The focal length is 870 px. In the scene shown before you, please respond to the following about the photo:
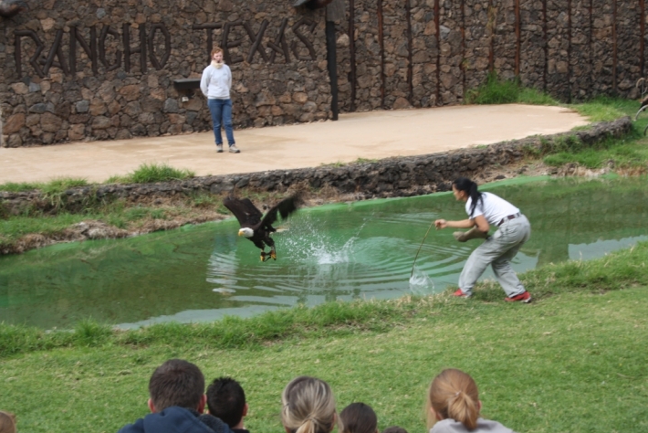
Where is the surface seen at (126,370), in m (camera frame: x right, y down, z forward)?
(-1.39, 1.08, 6.14)

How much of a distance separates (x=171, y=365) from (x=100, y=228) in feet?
23.4

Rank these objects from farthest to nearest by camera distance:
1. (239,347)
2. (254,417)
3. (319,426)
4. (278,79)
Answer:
(278,79)
(239,347)
(254,417)
(319,426)

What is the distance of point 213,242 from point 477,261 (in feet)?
12.9

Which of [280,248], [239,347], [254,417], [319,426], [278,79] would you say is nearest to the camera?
[319,426]

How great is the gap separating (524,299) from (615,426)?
258 cm

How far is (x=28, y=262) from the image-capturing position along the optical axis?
9802 millimetres

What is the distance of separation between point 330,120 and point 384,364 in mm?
11344

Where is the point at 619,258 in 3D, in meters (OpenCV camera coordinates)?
(2.82, 0.40, 8.24)

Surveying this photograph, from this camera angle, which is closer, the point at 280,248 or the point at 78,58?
the point at 280,248

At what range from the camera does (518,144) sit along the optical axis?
44.8ft

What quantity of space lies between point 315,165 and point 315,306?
5243mm

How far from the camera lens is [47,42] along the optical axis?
47.6ft

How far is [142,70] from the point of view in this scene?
15.2 meters

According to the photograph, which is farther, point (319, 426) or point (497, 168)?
point (497, 168)

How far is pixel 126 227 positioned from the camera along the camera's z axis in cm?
1078

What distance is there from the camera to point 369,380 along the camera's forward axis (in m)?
5.67

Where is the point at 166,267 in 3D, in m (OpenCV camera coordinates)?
(-1.72, 0.55, 9.47)

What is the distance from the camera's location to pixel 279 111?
649 inches

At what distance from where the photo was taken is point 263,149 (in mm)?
13905

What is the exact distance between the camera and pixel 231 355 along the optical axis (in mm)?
6421

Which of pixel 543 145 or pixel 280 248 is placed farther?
pixel 543 145

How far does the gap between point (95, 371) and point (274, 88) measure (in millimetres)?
10827
